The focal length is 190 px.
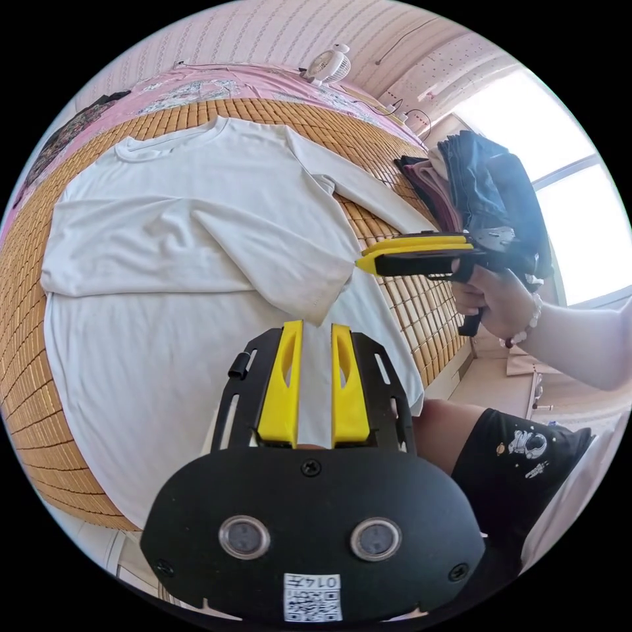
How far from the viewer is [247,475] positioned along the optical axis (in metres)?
0.042

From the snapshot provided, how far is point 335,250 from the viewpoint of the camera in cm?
23.4

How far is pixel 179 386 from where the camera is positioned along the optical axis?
0.454 ft

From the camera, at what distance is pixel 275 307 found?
0.618ft

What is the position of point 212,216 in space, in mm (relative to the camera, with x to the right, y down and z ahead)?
(-121, -122, 175)

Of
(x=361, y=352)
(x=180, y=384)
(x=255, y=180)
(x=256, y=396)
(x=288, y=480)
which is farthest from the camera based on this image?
(x=255, y=180)

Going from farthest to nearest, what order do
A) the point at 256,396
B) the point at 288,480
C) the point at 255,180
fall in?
the point at 255,180 > the point at 256,396 > the point at 288,480

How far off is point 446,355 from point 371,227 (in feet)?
0.906

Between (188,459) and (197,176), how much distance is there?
337mm

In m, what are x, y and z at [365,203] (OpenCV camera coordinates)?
(0.080, -0.199, 0.268)

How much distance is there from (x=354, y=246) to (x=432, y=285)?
0.191m

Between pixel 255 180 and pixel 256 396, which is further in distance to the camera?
pixel 255 180

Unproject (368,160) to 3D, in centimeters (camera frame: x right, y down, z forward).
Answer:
(12.6, -39.2, 33.8)

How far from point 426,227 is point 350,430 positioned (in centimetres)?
45.9

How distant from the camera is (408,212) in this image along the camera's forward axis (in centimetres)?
32.7

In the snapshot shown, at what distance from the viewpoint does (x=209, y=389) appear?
15.0cm

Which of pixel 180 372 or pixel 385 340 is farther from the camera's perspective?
pixel 385 340

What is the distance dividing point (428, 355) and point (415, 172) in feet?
1.491

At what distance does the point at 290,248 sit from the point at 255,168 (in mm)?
154

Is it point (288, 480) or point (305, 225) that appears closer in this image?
point (288, 480)

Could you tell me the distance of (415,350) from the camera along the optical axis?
267 mm

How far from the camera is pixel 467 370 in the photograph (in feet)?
4.116

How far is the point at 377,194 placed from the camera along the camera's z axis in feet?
0.984
